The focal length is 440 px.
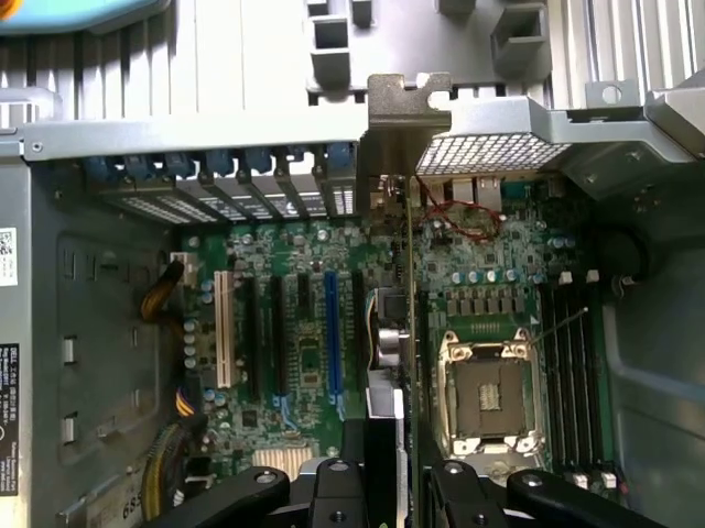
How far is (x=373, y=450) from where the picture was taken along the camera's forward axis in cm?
11.6

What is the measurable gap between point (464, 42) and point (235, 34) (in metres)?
0.197

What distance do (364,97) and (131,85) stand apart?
20.0cm

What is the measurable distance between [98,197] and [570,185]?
0.311 metres

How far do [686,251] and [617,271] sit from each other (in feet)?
0.232

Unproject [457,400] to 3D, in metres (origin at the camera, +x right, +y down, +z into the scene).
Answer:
(0.080, 0.100, 0.327)

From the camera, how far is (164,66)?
371 millimetres

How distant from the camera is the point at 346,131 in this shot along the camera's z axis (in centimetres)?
18.9

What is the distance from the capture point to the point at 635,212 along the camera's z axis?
0.941 feet

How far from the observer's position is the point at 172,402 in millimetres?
322

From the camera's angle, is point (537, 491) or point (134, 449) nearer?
point (537, 491)

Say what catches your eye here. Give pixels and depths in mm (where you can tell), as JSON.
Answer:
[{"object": "gpu", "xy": [409, 331]}, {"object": "processor socket", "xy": [485, 394], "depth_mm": 328}]

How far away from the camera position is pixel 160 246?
12.57 inches

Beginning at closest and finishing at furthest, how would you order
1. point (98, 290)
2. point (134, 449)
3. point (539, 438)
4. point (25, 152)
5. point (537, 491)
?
point (537, 491), point (25, 152), point (98, 290), point (134, 449), point (539, 438)

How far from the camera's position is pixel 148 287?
299 millimetres

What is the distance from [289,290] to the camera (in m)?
0.336

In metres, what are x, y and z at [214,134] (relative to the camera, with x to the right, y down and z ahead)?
(-0.060, -0.059, 0.189)

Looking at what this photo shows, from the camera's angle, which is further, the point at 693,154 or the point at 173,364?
the point at 173,364
